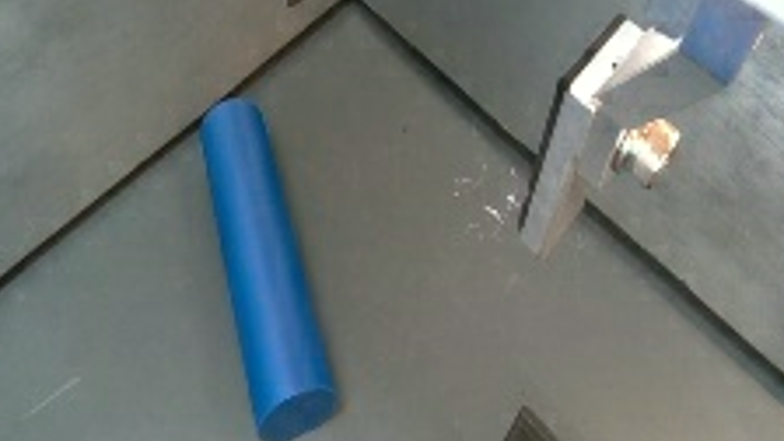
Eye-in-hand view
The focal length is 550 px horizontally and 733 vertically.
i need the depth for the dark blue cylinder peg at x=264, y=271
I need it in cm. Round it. 28
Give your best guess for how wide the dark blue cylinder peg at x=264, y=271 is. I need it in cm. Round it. 4
